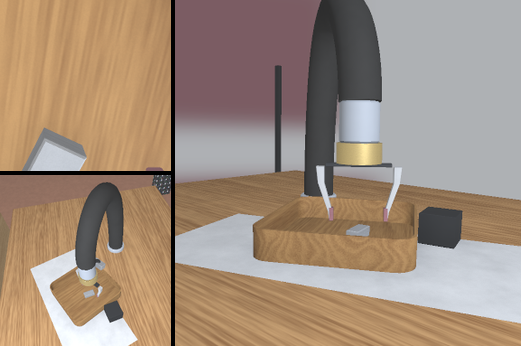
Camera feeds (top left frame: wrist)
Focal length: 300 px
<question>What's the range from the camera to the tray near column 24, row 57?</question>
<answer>0.144 m, roughly.</answer>
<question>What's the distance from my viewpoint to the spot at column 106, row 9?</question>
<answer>The depth is 0.146 m.</answer>
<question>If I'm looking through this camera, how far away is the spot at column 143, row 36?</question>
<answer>Around 0.151 m.</answer>
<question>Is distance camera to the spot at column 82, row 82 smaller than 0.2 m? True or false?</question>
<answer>True</answer>
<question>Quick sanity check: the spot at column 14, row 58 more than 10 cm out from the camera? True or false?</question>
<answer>True</answer>
